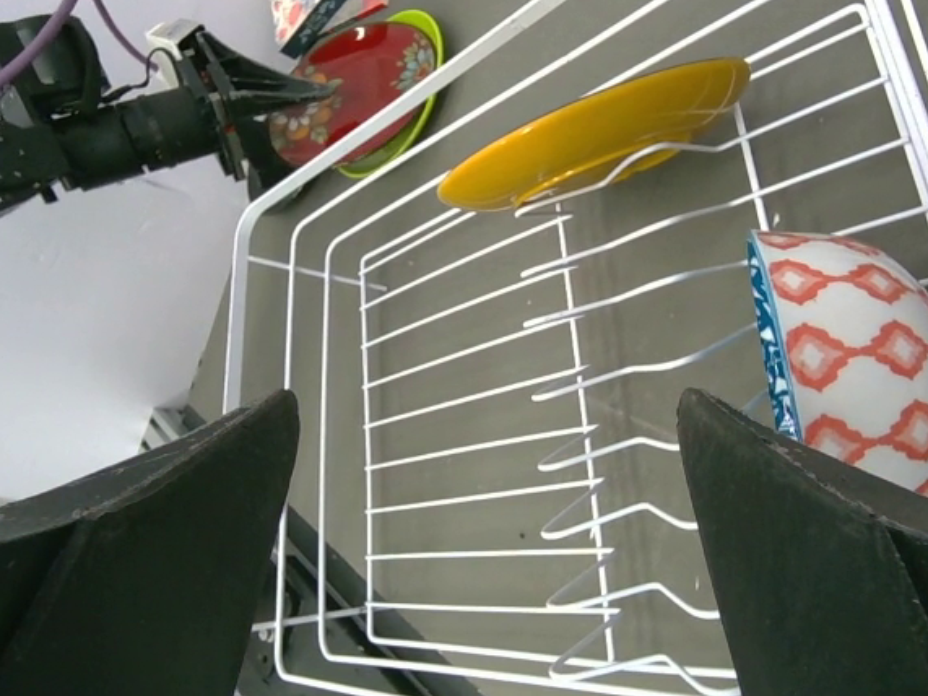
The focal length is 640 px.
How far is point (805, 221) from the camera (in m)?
0.299
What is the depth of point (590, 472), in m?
0.345
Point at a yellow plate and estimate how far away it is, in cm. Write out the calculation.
Pixel: (563, 152)
Endpoints: (449, 204), (748, 68)
Span in pixels = √((748 - 449)² + (204 - 68)²) = 328 px
Real span ≈ 13.9 cm
Depth = focal length × real span / span in pixels = 640 × 13.9 / 328 = 27.1 cm
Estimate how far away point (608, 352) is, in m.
0.357
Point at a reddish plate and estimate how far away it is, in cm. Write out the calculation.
Pixel: (371, 62)
Endpoints: (270, 134), (416, 27)
Span in pixels = √((416 - 270)² + (134 - 27)²) = 181 px
Real span ≈ 15.5 cm
Depth = focal length × real span / span in pixels = 640 × 15.5 / 181 = 54.8 cm
